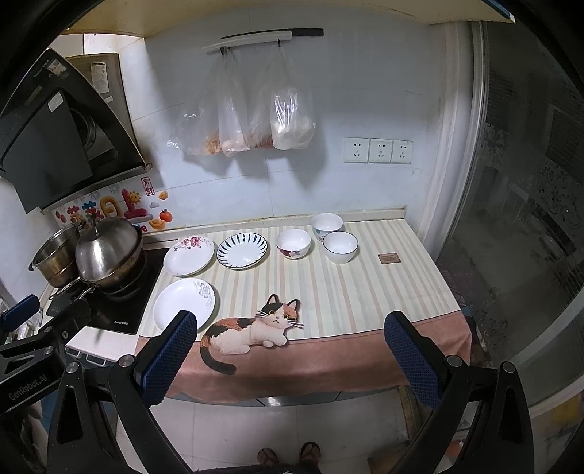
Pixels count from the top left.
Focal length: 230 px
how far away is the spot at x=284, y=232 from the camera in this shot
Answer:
Estimated at 82.3 cm.
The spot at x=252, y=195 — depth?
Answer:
Depth: 79.6 cm.
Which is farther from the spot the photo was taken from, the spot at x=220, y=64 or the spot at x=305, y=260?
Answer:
The spot at x=305, y=260, it's more distant.
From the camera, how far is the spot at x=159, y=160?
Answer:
Roughly 66.3 cm.
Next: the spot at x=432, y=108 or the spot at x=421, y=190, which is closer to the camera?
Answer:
The spot at x=432, y=108 sits closer.
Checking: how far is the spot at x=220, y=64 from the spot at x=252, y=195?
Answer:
47.6 cm
